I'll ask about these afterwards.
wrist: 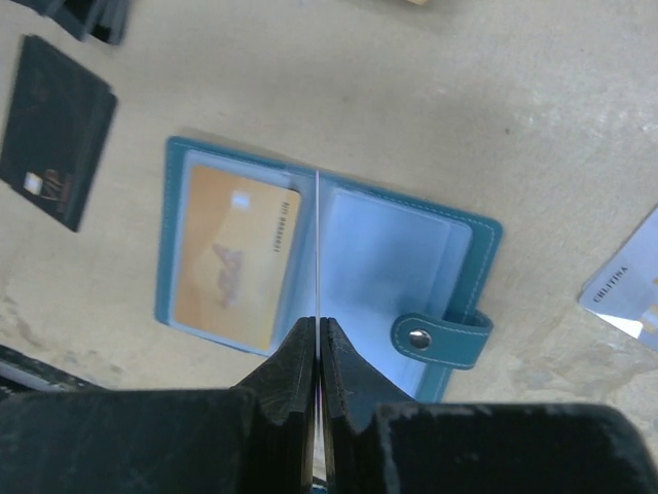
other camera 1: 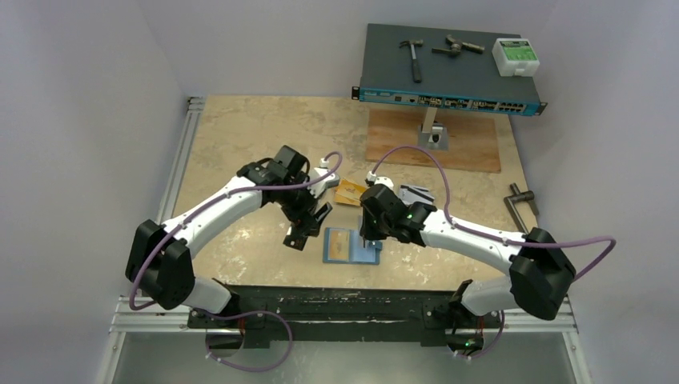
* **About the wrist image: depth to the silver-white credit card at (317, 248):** 21 cm.
